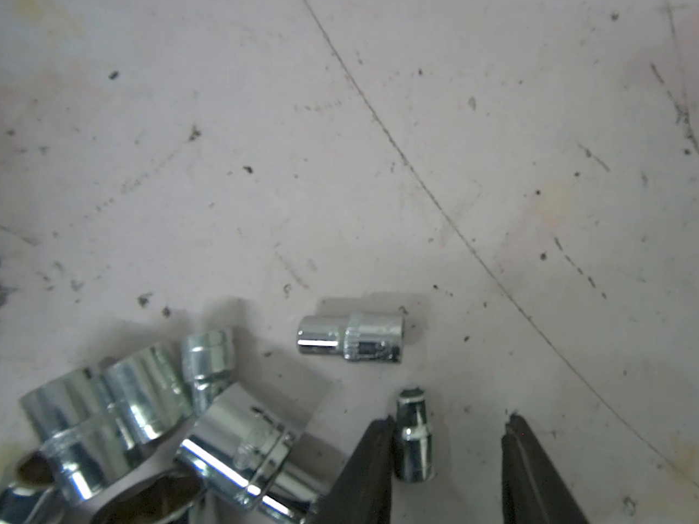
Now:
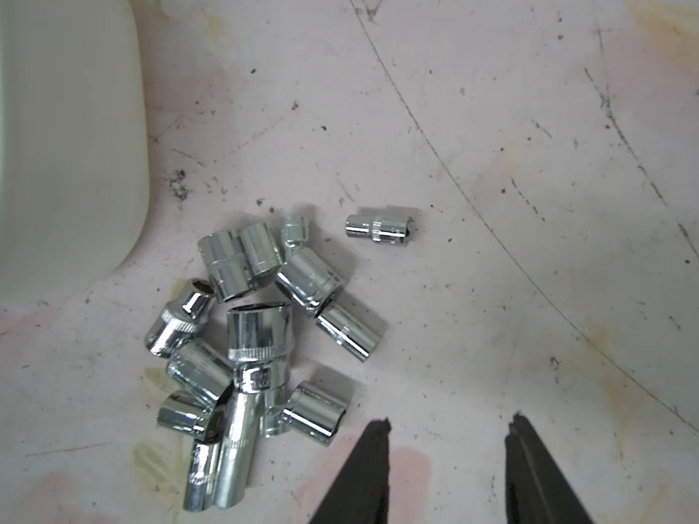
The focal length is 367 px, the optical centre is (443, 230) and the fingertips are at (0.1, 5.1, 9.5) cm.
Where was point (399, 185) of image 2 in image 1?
[381, 257]
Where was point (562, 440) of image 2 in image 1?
out of view
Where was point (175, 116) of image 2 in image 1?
out of view
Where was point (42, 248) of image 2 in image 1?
out of view
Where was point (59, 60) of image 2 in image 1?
out of view
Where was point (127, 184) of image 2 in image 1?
out of view
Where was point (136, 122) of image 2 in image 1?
out of view
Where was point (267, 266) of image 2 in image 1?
[163, 425]
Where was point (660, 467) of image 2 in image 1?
out of view
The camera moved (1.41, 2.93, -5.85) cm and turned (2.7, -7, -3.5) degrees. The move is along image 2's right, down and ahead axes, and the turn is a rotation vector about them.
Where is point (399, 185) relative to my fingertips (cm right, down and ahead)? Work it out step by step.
Match in image 1: (381, 257)
Lens distortion: small
Without the rotation = (381, 257) rotated by (-2.7, 7, 3.5) degrees = (424, 272)
Shift in y = 272 - 185 = 87 px
Pixels from centre = 272 - 230 = 42 px
Depth = (focal length · move down - pixels from centre · move ahead) / shift = (367 · 2.93 - 42 · (-5.85)) / 87 = (1075.31 - (-245.7)) / 87 = 1321.01 / 87 = 15.2 cm
Right of the camera ≈ -1.8 cm
Down from the camera ≈ -1.7 cm
Offset = (right, down, depth) - fingertips = (-1.8, -1.7, 15.2) - (0.1, 5.1, 9.5) = (-1.9, -6.8, 5.7) cm
Between the fingers? no
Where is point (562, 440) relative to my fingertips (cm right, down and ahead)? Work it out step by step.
Match in image 1: out of view, so can't triangulate
Estimated depth ≈ 14.9 cm
Right of the camera ≈ 4.9 cm
Down from the camera ≈ 8.0 cm
Offset = (right, down, depth) - fingertips = (4.9, 8.0, 14.9) - (0.1, 5.1, 9.5) = (4.8, 2.9, 5.4) cm
Between the fingers? no
